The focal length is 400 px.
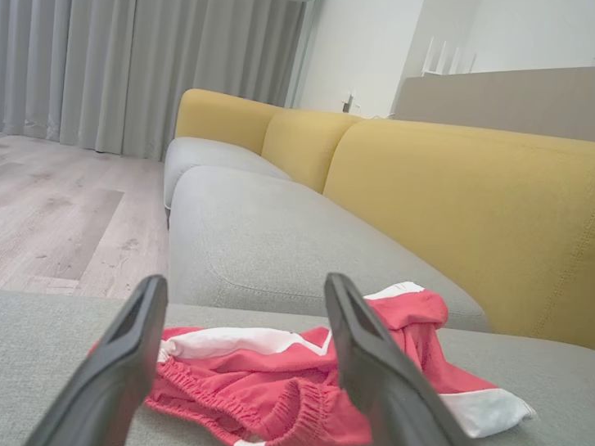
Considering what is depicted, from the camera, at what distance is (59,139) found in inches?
124.14

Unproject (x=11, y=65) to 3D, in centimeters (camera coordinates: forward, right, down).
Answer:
(291.0, -222.4, -124.3)

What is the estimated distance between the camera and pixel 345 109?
242.5 cm

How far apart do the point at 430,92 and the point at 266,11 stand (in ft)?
7.258

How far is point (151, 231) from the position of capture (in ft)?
5.571

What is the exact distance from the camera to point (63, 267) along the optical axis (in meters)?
1.170

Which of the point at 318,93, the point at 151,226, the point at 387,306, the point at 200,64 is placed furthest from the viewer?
the point at 200,64

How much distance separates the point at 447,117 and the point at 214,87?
2341 mm

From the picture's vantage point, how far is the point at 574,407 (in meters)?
0.402

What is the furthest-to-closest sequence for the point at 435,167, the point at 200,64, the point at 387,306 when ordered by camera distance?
the point at 200,64
the point at 435,167
the point at 387,306

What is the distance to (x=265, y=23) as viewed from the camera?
3443 millimetres

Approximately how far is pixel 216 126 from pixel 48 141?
61.38 inches

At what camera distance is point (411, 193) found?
1.173m

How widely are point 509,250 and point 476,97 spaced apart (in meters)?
0.836

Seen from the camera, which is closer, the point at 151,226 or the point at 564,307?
the point at 564,307

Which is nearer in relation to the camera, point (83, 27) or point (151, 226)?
point (151, 226)

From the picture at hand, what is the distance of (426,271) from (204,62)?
10.112 feet

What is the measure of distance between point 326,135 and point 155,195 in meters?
1.077

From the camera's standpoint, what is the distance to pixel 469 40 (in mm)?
1961

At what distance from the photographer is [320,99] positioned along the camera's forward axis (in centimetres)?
283.7

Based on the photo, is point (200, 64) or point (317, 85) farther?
point (200, 64)

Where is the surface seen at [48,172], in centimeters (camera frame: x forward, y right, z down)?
(221.1, -146.3, -30.8)

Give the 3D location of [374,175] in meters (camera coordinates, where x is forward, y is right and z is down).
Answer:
(1.379, 0.248, -0.154)
